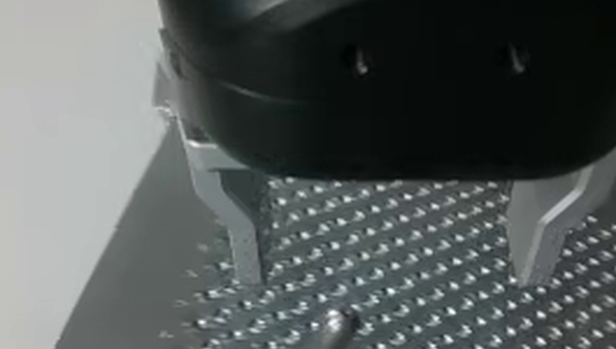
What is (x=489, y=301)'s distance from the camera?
0.436 m

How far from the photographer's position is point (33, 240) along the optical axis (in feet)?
1.305

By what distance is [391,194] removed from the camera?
474 mm

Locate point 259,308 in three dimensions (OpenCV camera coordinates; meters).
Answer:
(-0.027, 0.075, 0.392)

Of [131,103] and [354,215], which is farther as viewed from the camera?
[131,103]

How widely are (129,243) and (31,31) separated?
0.662 ft

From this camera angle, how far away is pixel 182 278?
393mm

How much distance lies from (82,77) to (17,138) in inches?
2.76

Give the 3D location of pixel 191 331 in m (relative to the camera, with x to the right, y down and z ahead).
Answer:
(-0.062, 0.083, 0.373)

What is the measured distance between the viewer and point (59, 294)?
0.376 meters

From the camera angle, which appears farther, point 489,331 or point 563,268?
point 563,268

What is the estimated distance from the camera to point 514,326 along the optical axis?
42.8cm

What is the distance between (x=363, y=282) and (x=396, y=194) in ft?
0.259

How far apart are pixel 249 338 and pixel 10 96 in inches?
9.01

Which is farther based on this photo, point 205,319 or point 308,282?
point 308,282

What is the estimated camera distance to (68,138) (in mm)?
456

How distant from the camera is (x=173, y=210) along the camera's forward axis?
421 millimetres

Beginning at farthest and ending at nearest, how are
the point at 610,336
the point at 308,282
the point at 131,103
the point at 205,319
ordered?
the point at 131,103 > the point at 610,336 > the point at 308,282 > the point at 205,319

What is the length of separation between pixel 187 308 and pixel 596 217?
1.014 ft

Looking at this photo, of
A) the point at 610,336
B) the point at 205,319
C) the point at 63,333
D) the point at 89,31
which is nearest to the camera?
the point at 63,333

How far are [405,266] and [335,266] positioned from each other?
46mm

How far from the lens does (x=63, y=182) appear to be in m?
0.431

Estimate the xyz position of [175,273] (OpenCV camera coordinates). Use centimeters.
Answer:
(-7.4, 5.5, 39.4)
